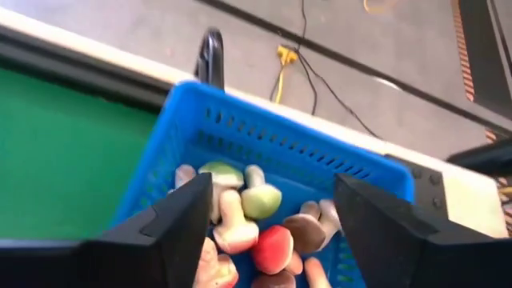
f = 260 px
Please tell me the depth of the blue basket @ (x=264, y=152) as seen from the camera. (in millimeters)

175

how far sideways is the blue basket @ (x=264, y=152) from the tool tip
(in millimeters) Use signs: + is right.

-4

